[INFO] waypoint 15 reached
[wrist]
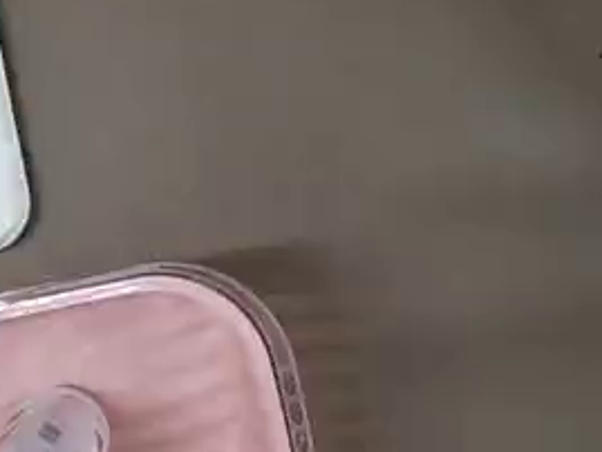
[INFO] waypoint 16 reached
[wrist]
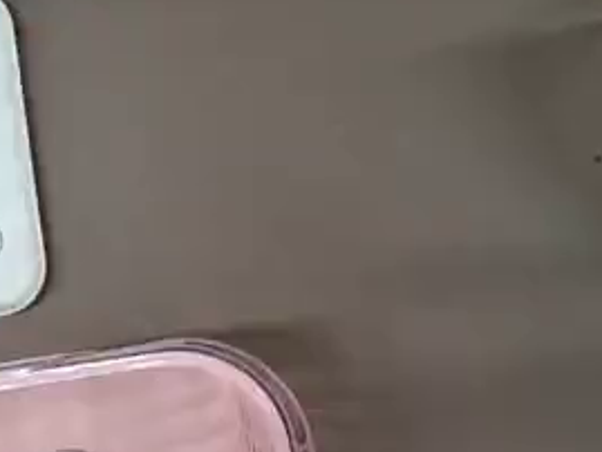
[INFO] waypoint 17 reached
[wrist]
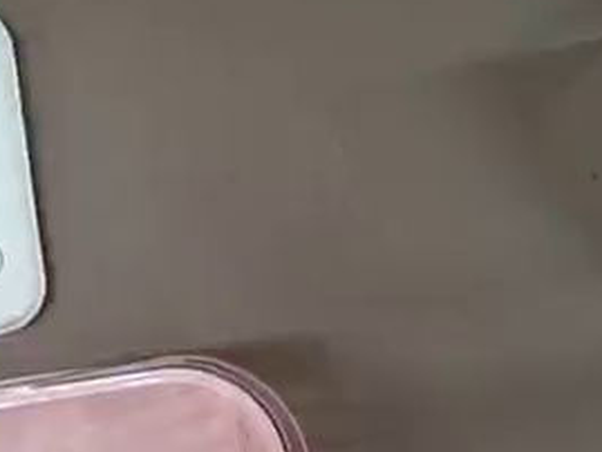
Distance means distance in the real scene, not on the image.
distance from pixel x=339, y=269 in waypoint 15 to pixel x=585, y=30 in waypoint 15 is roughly eight inches
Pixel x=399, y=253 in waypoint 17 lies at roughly twenty-four inches from the camera.
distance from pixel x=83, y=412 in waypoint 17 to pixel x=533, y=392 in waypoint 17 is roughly twelve inches
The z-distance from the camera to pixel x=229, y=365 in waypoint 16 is seventeen inches.
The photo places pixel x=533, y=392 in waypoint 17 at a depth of twenty-four inches.
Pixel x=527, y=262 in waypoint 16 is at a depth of twenty-four inches.
